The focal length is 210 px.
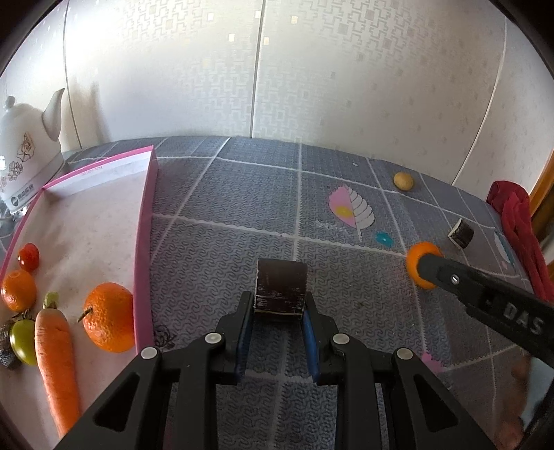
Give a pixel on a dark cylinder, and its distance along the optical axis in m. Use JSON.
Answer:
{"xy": [280, 289], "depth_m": 0.102}

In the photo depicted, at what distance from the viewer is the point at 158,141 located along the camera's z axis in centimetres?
28.3

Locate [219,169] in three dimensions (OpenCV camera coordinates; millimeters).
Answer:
(-65, -64, 232)

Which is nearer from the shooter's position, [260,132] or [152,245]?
[152,245]

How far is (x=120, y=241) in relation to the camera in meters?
0.146

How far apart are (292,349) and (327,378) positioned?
52 millimetres

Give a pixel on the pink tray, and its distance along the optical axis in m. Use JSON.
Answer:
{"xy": [145, 222], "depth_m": 0.145}

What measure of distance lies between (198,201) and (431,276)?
202mm

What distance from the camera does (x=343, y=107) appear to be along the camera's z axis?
0.873ft

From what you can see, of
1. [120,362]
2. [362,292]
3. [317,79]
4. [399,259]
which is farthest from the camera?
[317,79]

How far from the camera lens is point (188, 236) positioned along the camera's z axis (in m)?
0.160

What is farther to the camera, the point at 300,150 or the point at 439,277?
the point at 300,150

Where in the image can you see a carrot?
[55, 364]

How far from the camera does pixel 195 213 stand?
17.9 centimetres

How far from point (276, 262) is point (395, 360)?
0.243 feet

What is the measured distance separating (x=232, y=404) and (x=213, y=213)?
14.8 centimetres

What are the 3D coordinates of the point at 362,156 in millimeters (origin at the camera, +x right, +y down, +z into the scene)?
(135, -111, 309)

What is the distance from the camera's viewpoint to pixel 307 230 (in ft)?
0.588

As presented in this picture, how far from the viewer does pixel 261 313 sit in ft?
0.333

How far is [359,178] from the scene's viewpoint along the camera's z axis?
0.840ft
